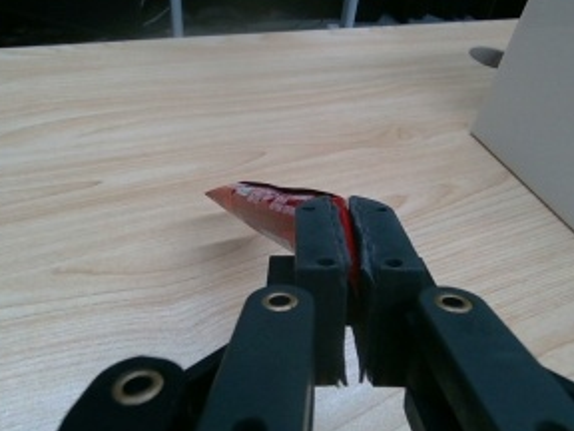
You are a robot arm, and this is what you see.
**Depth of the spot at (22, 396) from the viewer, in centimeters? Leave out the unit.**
16.1

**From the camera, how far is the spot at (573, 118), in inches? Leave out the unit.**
9.3

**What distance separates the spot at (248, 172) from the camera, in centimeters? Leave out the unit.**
26.1

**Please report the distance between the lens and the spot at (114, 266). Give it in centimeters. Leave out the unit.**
20.4

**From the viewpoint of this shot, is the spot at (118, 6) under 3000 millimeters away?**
yes

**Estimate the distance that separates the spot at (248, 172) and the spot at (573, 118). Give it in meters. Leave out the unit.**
0.188

